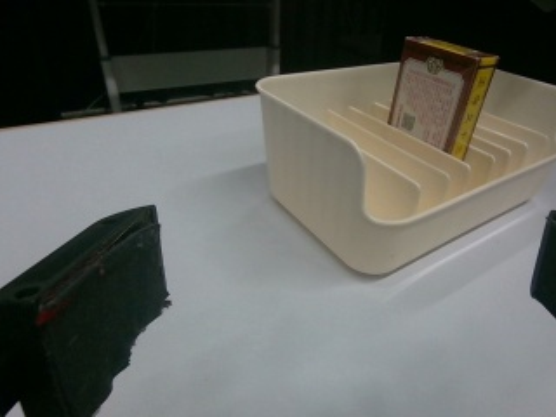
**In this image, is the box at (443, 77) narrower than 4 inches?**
yes

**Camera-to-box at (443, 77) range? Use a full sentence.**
Along the camera's viewing axis, the box at (443, 77) is 10.2 inches out.

